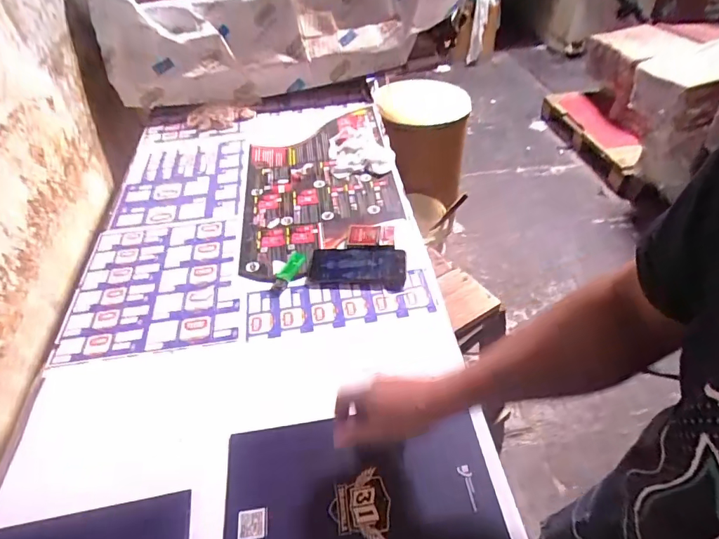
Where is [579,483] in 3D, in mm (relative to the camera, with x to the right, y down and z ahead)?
(587, 572, 1191)

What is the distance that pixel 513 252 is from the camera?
1858 millimetres

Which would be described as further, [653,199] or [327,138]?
[653,199]

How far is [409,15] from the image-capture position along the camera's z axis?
1.163 m

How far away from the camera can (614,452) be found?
1225mm

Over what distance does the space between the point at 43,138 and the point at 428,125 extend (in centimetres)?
111.7

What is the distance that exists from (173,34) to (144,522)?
1157 millimetres

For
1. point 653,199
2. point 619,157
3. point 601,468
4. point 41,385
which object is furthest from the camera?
point 619,157

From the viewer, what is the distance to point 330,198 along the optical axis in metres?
0.900

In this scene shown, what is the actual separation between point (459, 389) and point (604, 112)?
2533mm

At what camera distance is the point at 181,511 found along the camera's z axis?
0.495m

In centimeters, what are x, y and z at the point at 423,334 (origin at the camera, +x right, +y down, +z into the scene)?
(9.9, 10.1, 69.5)

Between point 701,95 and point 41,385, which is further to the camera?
point 701,95

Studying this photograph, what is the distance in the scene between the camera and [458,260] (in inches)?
72.41

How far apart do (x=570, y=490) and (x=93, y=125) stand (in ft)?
5.073

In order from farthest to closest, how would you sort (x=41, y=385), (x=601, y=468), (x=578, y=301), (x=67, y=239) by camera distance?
(x=601, y=468)
(x=67, y=239)
(x=41, y=385)
(x=578, y=301)

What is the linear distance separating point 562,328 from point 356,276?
36.6cm

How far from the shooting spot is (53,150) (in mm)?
919

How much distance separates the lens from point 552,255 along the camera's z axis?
182.9cm

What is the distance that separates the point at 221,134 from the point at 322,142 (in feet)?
0.883

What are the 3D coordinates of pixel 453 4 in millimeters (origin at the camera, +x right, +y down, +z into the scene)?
(235, -661, 1113)

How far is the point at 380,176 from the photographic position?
933 mm
